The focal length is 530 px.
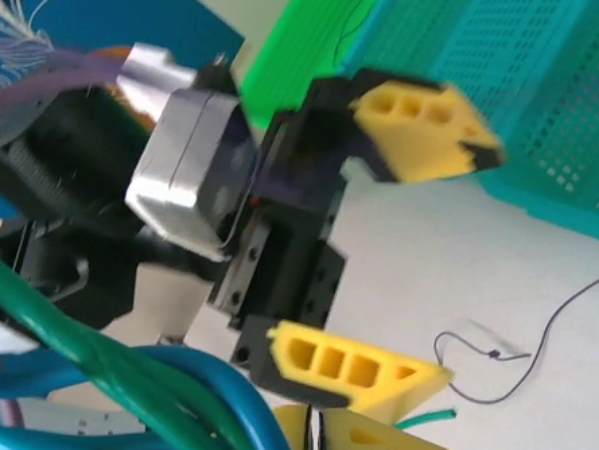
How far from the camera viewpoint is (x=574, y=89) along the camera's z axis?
43.8cm

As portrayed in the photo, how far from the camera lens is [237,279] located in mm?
221

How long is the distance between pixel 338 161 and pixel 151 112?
9.6cm

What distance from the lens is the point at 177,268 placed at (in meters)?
0.273

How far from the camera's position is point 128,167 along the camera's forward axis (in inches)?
9.67

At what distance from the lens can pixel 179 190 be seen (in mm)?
162

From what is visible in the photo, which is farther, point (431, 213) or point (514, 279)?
point (431, 213)

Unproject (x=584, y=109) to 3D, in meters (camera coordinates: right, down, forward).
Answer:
(0.244, -0.098, 0.447)

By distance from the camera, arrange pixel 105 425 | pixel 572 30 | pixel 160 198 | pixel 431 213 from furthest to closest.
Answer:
pixel 431 213 → pixel 105 425 → pixel 572 30 → pixel 160 198

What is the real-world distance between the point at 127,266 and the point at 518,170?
1.032 ft

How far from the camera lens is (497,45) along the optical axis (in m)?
0.616

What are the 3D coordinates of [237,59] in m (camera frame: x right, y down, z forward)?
(-0.098, -0.261, 0.848)

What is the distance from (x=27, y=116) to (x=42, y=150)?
0.015m

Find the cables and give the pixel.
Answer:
(84,342)

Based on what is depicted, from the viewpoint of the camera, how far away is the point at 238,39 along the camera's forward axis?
0.842 metres

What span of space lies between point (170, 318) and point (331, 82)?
0.727m

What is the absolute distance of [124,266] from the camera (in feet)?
0.967

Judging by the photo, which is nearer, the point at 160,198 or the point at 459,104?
the point at 160,198
